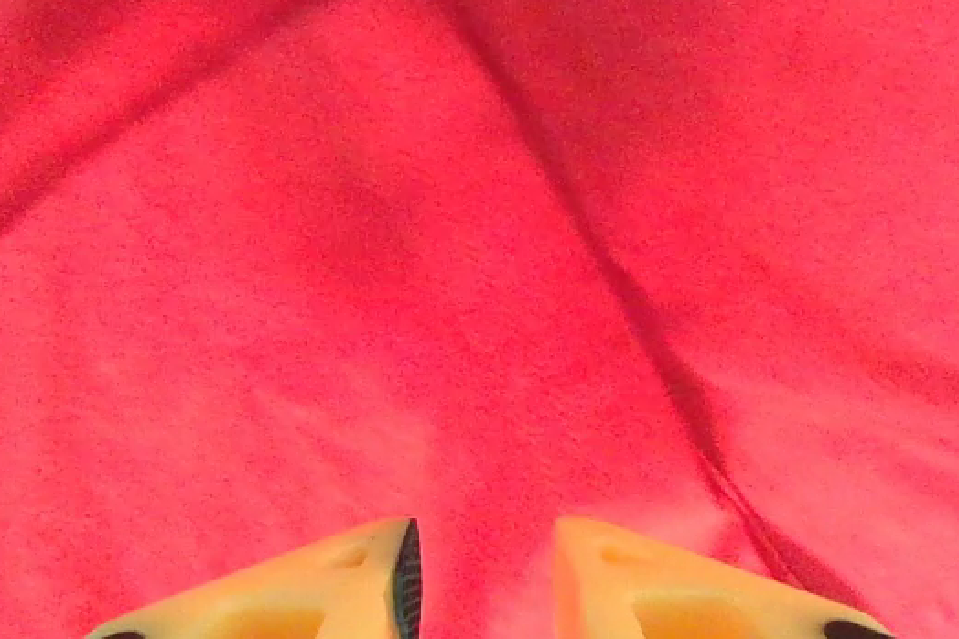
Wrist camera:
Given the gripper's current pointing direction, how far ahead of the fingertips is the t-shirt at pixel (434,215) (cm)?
Close to 3.6 centimetres.
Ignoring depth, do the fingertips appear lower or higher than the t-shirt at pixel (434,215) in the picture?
In the picture, the fingertips appear lower than the t-shirt at pixel (434,215).
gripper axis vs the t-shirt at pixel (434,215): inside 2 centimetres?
no
